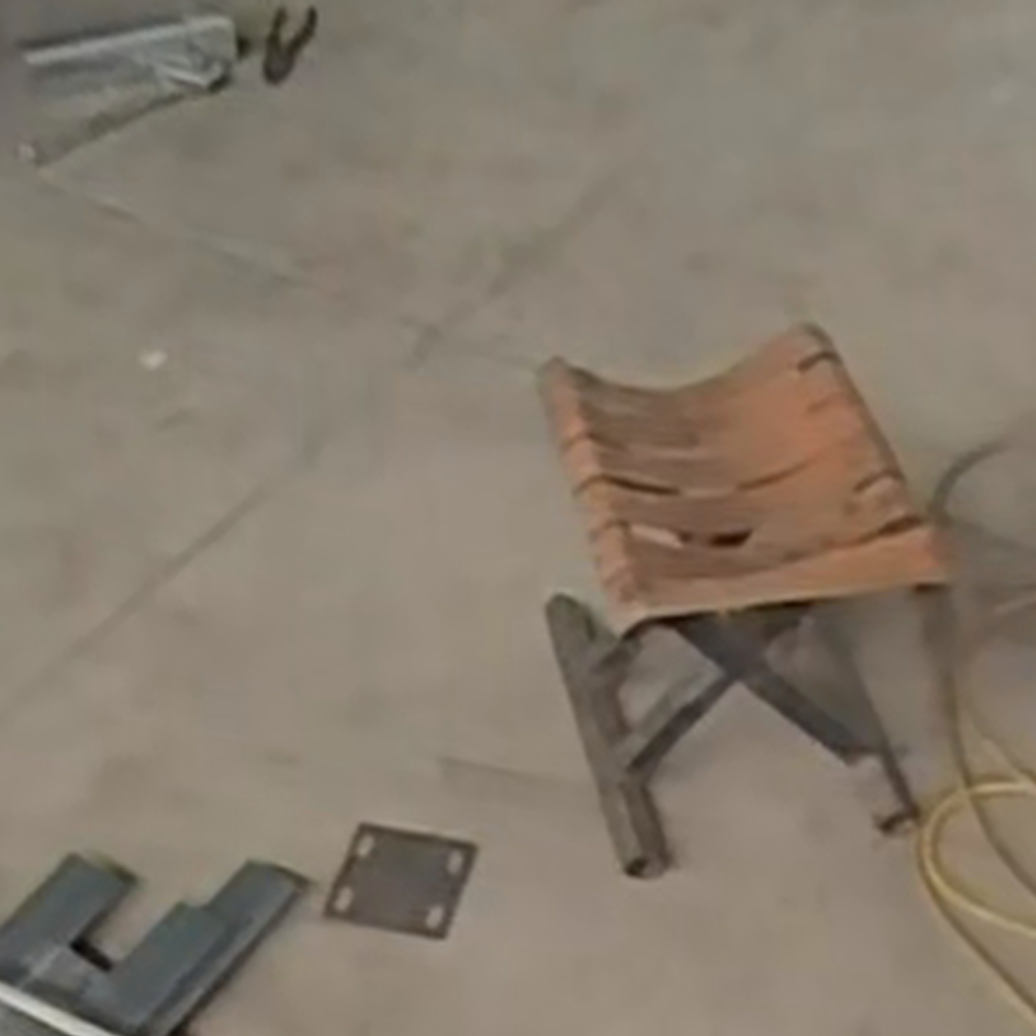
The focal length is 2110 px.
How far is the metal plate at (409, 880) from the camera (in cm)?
167.5
